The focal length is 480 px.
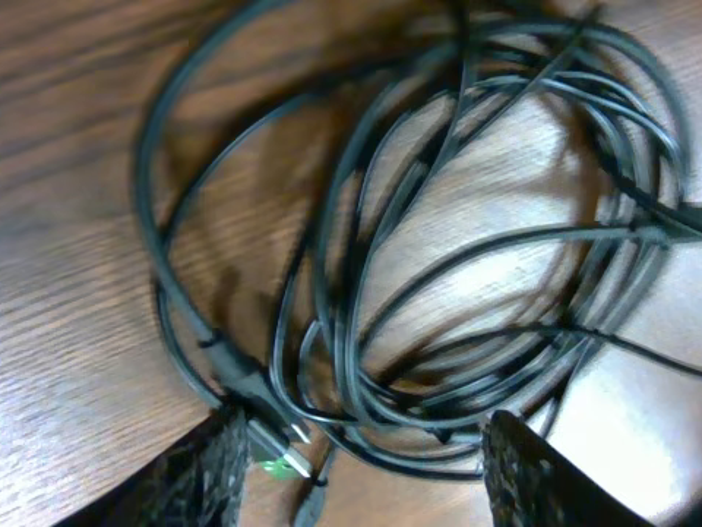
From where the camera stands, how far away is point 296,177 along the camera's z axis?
4.62 inches

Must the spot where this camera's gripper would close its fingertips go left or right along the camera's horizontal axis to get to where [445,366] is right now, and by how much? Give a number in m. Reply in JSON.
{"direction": "right", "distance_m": 0.028}

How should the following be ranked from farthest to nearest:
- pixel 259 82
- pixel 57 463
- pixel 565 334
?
1. pixel 565 334
2. pixel 57 463
3. pixel 259 82

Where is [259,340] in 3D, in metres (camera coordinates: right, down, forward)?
(-0.025, 0.021, 0.134)

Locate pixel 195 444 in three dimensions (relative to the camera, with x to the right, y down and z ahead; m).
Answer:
(-0.024, 0.028, 0.076)

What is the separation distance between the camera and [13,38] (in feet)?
0.294

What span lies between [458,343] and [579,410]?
8.4 centimetres

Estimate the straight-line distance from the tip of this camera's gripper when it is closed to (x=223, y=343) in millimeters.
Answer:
47

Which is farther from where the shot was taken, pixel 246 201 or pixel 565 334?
pixel 565 334

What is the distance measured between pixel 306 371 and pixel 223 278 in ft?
0.132

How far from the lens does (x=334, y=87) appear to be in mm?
110

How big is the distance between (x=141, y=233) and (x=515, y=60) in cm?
10.2

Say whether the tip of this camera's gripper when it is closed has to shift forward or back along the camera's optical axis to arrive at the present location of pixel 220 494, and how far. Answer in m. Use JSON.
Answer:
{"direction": "back", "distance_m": 0.019}

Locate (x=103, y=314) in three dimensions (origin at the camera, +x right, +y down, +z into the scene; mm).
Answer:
(-60, 12, 117)

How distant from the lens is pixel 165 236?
0.372 feet

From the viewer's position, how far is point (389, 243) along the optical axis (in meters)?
0.134

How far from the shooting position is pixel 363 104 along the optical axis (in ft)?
0.374

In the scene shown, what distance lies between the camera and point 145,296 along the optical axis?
119mm

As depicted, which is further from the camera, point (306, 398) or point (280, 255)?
point (306, 398)

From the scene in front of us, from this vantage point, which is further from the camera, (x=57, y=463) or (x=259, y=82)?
(x=57, y=463)

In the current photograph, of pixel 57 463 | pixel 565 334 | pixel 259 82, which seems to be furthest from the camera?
pixel 565 334

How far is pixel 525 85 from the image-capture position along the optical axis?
0.123 meters

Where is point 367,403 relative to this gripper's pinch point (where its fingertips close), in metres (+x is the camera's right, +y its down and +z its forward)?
(0.001, 0.010, 0.054)

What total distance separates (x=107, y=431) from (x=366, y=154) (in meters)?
0.102

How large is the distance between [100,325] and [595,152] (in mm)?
147

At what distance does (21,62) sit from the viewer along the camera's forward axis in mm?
91

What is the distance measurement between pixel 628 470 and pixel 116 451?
0.242 m
